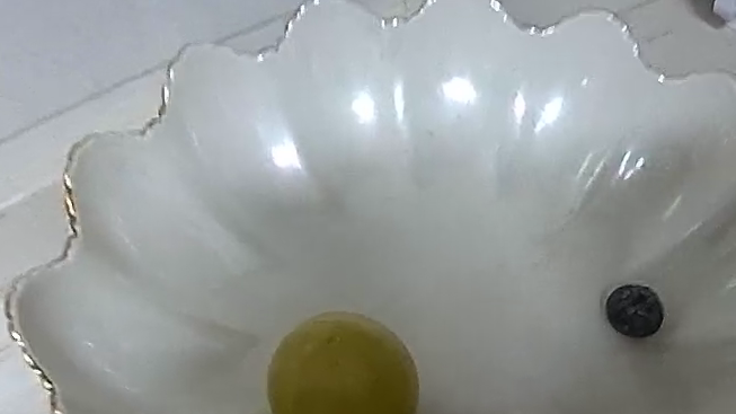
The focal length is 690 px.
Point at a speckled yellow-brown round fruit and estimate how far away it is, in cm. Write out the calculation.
Location: (344, 375)
Edge pixels: (267, 386), (417, 386)
Size in the image = 417 - 267 = 150 px
Physical size ≈ 4.6 cm
Depth = focal length * physical size / size in the image = 690 * 4.6 / 150 = 21.2 cm
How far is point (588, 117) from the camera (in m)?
0.28
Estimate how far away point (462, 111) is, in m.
0.30
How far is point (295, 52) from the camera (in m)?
0.28
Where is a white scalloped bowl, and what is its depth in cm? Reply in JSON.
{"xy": [457, 176], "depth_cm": 30.0}
